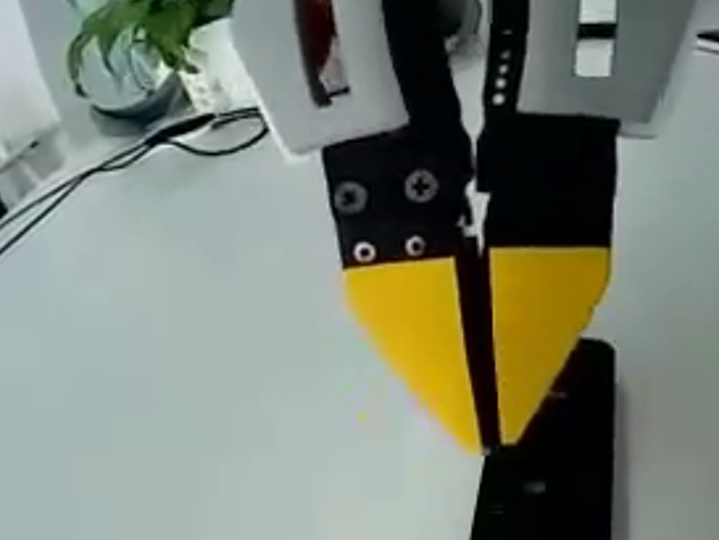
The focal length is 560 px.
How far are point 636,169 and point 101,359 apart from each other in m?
0.321

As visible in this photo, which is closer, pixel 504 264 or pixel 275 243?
pixel 504 264

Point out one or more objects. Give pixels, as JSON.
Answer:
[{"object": "black cable", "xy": [48, 204]}, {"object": "potted plant", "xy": [151, 6]}]

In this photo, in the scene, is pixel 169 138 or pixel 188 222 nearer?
pixel 188 222

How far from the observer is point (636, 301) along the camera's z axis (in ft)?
0.669

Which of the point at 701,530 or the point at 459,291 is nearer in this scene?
the point at 459,291

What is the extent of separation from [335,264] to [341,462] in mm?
123

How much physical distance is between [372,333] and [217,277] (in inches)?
9.09

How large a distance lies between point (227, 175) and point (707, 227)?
359 millimetres

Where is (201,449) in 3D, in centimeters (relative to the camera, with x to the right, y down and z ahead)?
(-6.5, 6.5, 20.8)

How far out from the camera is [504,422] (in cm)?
10.2

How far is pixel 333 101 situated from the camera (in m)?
0.088

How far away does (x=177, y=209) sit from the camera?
0.434 metres

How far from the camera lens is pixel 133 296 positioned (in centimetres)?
33.8

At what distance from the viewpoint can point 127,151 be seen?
70.7 centimetres

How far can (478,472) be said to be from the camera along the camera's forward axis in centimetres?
16.0

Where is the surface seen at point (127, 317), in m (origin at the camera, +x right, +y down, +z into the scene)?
(-0.141, 0.018, 0.317)

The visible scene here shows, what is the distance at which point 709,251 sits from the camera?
8.67 inches
